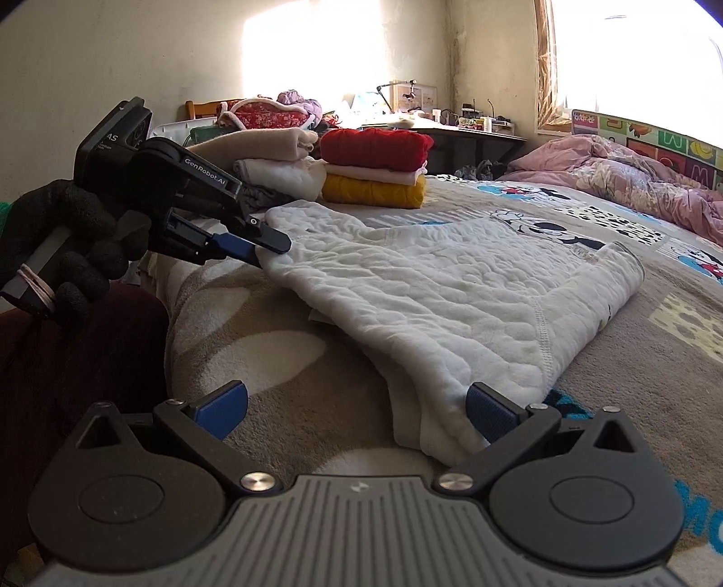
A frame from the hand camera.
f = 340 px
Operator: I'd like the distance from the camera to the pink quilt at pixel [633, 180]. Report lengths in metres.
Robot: 0.943 metres.
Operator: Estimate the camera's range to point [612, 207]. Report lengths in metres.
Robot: 0.843 metres.
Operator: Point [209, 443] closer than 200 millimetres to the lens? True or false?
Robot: True.
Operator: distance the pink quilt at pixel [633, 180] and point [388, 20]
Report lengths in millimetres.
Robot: 1692 millimetres.
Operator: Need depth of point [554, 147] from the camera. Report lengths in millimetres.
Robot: 1318 millimetres.
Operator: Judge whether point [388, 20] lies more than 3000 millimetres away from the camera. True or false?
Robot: False.
